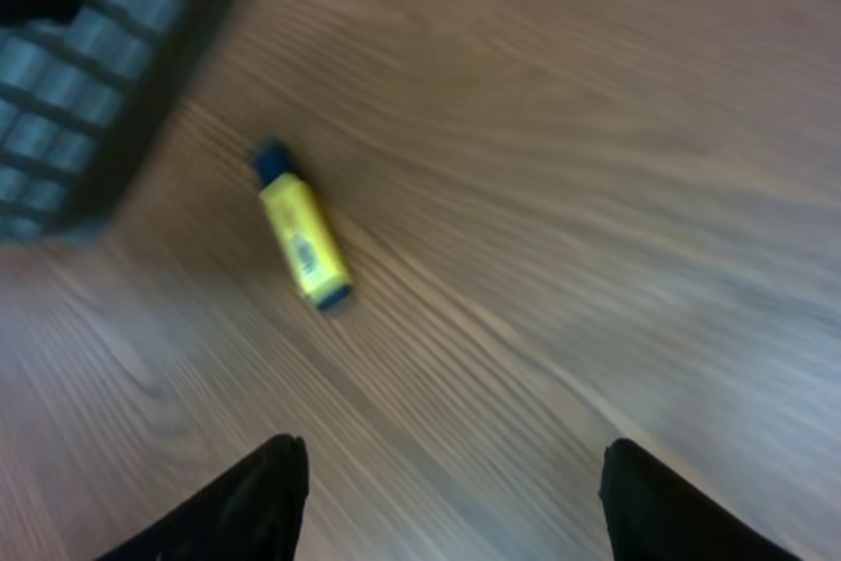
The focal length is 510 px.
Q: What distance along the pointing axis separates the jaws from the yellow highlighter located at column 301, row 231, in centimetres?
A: 19.6 centimetres
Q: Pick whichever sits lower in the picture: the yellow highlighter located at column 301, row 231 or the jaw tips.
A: the jaw tips
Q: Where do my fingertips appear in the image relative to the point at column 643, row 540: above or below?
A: above
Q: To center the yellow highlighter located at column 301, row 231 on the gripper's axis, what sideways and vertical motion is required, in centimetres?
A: 8.9 centimetres to the left; 2.3 centimetres down
